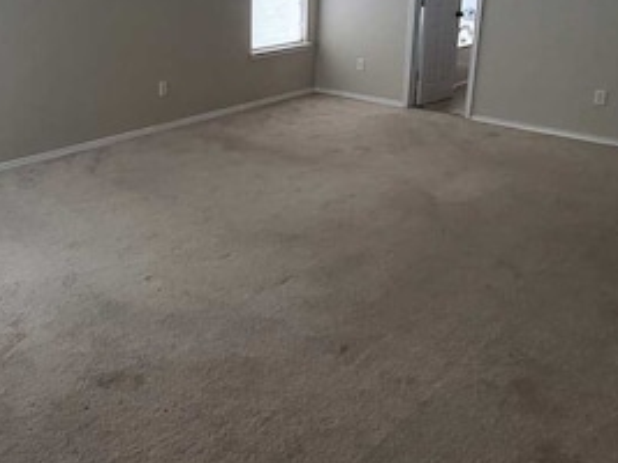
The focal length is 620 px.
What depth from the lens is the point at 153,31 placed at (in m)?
4.91

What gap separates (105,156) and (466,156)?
2.76 metres

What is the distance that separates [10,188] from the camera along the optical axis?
3.96m

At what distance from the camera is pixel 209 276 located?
9.99 feet

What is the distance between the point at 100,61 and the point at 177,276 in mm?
2418

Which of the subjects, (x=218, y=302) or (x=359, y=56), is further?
(x=359, y=56)

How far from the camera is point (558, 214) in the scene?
3.88 meters

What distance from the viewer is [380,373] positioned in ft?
8.03

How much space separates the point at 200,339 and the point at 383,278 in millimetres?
970

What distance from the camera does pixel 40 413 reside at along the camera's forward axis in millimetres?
2153

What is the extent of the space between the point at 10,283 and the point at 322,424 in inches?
65.7

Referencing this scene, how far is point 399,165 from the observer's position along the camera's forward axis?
462 cm

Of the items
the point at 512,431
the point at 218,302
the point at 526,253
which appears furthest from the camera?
the point at 526,253

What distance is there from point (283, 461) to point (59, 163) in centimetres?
323

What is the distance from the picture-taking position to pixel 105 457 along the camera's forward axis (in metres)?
2.00

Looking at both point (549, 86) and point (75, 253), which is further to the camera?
point (549, 86)

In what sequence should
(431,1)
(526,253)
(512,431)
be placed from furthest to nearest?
(431,1)
(526,253)
(512,431)

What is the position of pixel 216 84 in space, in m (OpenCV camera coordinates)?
(-0.89, -1.40, 5.63)

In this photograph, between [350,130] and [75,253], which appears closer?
[75,253]

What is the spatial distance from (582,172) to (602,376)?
243cm

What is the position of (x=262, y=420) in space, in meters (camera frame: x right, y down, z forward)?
(-0.17, 0.62, 2.19)

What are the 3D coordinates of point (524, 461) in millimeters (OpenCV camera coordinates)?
(644, 688, 2108)

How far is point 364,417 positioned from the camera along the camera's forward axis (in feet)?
7.33
